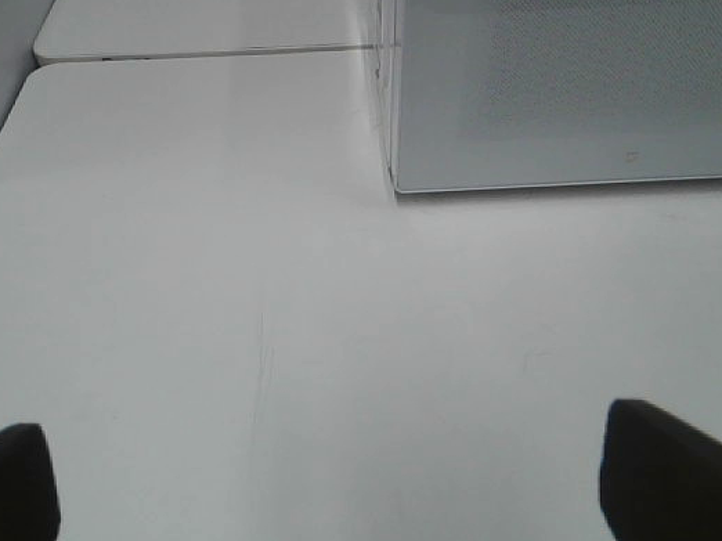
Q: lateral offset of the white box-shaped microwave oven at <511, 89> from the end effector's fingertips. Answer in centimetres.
It comes to 12.6 centimetres right.
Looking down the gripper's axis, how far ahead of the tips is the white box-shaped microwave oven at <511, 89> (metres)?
Approx. 0.379 metres.
